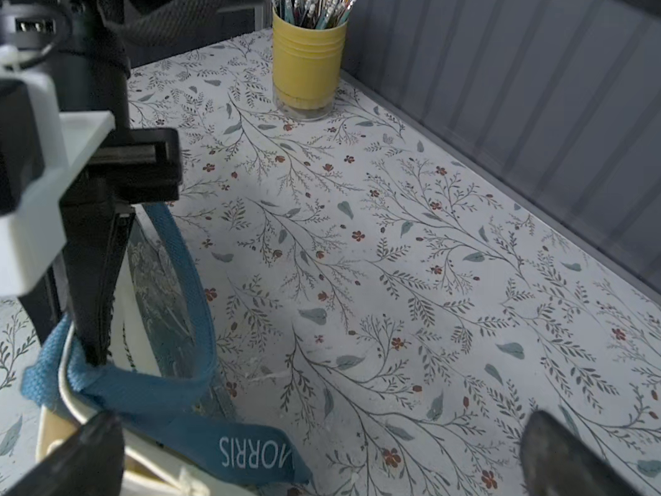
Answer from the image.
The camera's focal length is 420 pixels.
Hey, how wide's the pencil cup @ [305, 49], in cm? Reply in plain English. The breadth of the pencil cup @ [305, 49] is about 10.2 cm.
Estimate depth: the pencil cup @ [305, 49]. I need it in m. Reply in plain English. The range from the camera to the pencil cup @ [305, 49] is 0.607 m.
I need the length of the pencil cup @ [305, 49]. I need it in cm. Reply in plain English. Based on the photo, the length of the pencil cup @ [305, 49] is estimated at 14.6 cm.
